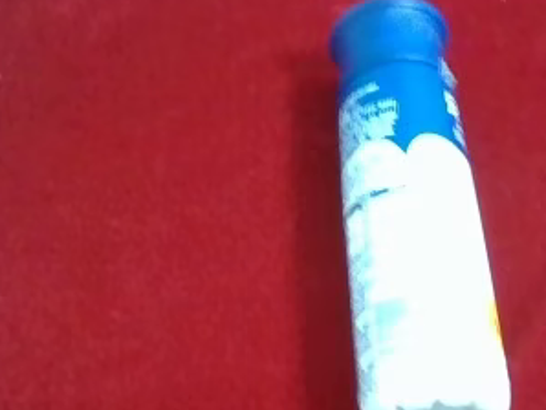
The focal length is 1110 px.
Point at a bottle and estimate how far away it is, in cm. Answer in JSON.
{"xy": [435, 377], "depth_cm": 35.6}
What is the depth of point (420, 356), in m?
0.36
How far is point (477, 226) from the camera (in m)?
0.40
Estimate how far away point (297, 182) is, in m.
0.45
